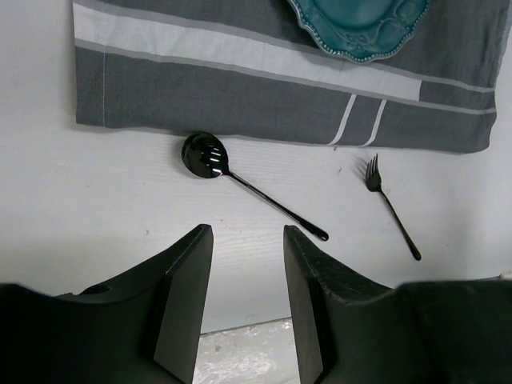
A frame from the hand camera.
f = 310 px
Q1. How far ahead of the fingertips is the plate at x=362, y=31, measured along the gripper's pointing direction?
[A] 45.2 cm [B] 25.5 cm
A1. [B] 25.5 cm

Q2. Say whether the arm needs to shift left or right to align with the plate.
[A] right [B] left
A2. [A] right

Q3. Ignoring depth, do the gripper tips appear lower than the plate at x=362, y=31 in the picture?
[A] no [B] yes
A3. [B] yes

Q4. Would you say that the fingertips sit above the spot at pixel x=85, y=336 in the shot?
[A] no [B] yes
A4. [B] yes

